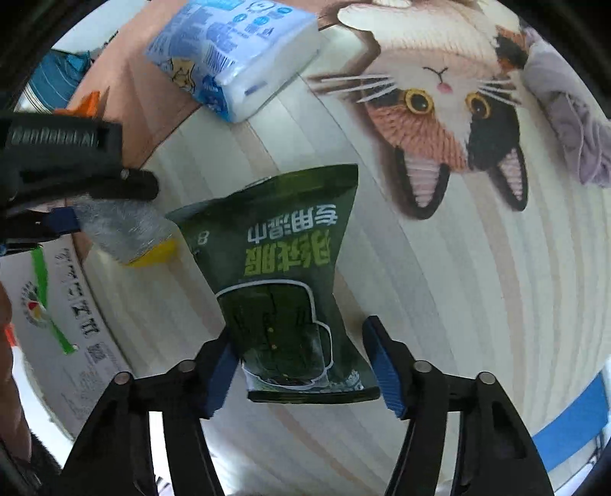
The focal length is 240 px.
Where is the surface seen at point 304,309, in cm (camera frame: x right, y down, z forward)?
(0.1, 1.8, 8.6)

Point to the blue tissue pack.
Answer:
[233, 50]

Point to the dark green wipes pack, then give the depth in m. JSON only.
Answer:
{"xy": [283, 290], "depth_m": 0.085}

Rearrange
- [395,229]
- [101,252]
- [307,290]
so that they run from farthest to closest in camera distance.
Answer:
[101,252]
[395,229]
[307,290]

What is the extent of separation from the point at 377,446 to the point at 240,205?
0.693 feet

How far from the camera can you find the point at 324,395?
10.2cm

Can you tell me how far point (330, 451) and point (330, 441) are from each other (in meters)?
0.018

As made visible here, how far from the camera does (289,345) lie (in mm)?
90

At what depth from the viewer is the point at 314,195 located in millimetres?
85

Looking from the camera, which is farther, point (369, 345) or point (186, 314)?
point (186, 314)

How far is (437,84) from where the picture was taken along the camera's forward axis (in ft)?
0.296

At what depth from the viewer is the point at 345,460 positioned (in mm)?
160

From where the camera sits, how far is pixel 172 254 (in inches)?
5.70

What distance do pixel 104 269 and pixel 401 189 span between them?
255mm

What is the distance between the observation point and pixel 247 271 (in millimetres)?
87

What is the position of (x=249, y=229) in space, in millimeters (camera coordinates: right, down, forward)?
(-20, -11, 88)

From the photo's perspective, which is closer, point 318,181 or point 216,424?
point 318,181

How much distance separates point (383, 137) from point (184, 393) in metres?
0.142

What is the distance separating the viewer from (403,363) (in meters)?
0.076
